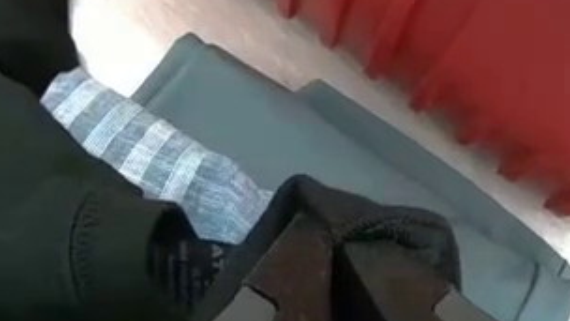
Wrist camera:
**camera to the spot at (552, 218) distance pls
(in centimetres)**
35.8 cm from the camera.

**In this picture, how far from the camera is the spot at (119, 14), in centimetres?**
39.0 cm or so.

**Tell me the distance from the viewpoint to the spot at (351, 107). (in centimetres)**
35.6 cm, roughly.

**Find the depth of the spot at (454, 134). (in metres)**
0.353 m from the camera.

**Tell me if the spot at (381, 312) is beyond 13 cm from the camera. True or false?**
False.

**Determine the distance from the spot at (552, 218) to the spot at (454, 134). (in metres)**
It's about 0.075 m.

